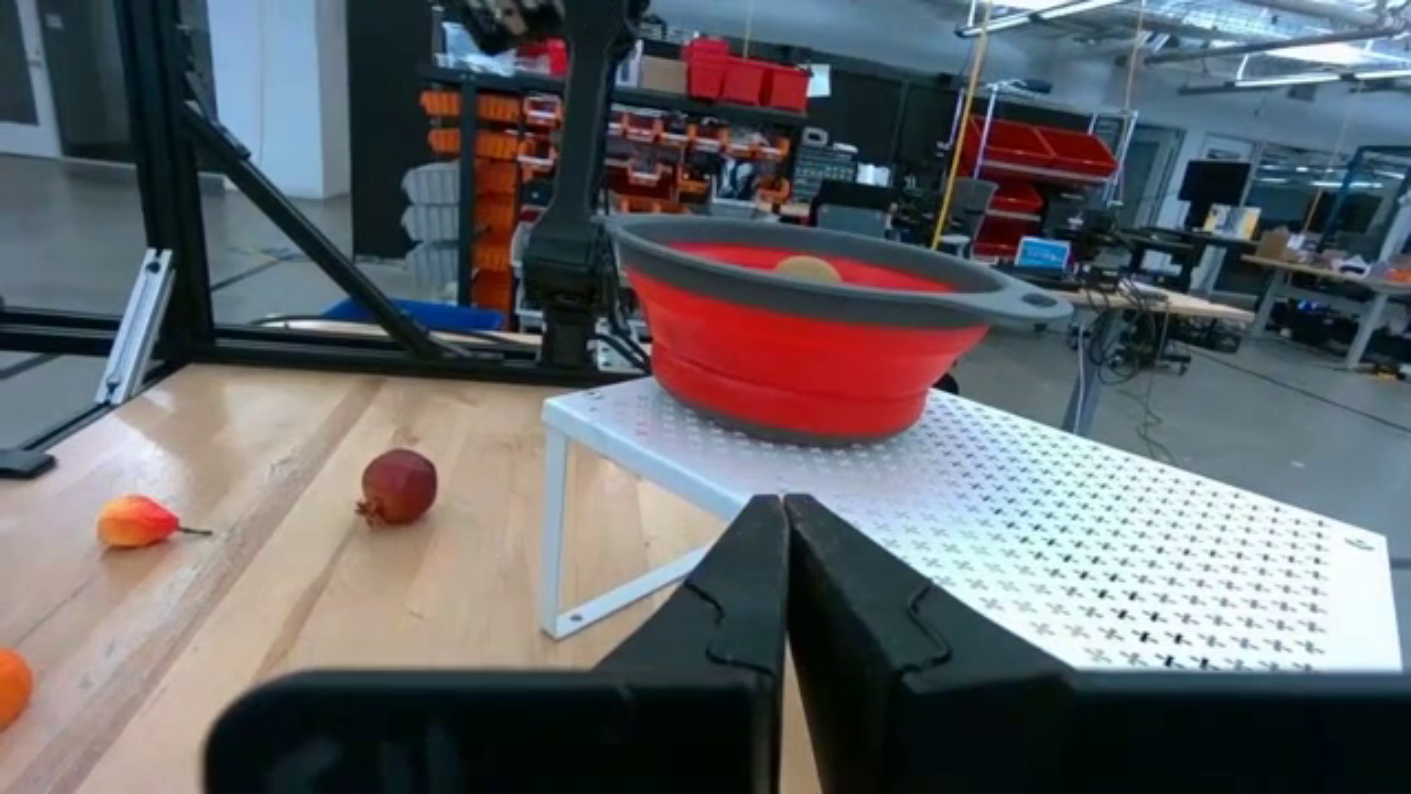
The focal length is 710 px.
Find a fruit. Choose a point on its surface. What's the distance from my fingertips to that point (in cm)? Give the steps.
Where the fingertips would meet: pixel (777, 521), depth ~ 10.9 cm
Fruit: pixel (400, 475), depth ~ 46.0 cm
Ahead = object depth - fingertip depth = 46.0 - 10.9 = 35.1 cm
Right of the fingertips ~ -21.1 cm
Down from the fingertips ~ 3.0 cm
Total distance = sqrt(ahead**2 + right**2 + down**2) = sqrt(35.1**2 + (-21.1)**2 + 3.0**2) = 41.1 cm
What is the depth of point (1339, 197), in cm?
484.9
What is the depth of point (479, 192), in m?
2.546
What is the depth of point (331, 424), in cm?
59.8
